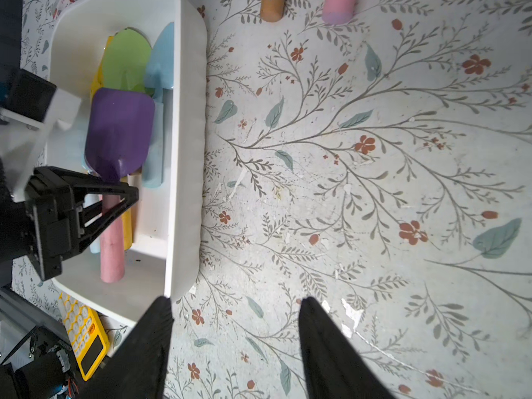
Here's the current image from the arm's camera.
Prompt: Verify: TCP axis passes within 2.9cm of the white storage box @ (188, 139).
a: No
b: Yes
Response: a

Prompt: how far sideways is the purple blade @ (120, 130) from the tool tip
a: right: 12.6cm
b: left: 12.6cm
Response: b

Prompt: Along the direction of approach, how far does the purple blade @ (120, 130) lie ahead of the tips?
a: 19.7cm
b: 9.5cm
c: 4.6cm
Response: a

